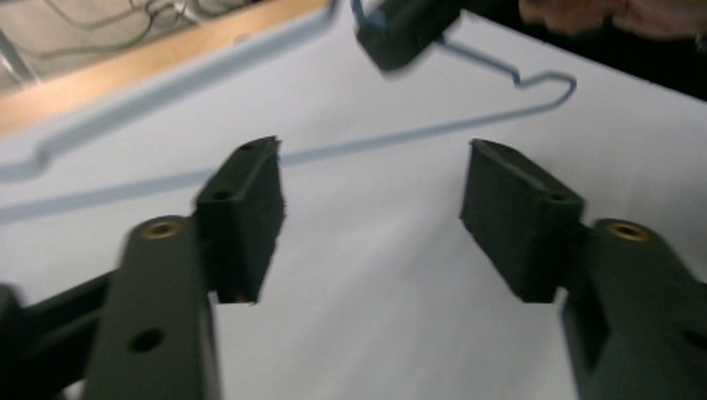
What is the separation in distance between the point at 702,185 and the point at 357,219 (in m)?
0.304

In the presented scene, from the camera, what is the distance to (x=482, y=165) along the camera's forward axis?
10.5cm

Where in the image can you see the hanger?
[501, 117]

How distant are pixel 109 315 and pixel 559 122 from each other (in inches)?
15.68

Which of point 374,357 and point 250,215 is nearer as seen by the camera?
point 250,215

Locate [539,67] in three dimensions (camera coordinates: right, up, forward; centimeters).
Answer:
(21.9, 15.7, 42.4)

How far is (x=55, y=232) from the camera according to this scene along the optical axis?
9.52 inches

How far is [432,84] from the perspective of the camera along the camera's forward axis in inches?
15.23

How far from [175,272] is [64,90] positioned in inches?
16.69

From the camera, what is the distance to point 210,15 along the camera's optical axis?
67.66 inches

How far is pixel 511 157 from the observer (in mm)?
99

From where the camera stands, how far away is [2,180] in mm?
267

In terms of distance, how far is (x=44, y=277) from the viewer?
0.724ft

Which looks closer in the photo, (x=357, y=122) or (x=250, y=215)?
(x=250, y=215)

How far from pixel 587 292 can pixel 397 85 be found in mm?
338

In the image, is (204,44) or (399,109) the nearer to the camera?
(399,109)

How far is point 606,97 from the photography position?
39.1 cm

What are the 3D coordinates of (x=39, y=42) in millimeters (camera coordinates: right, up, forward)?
(-1345, 675, 1538)
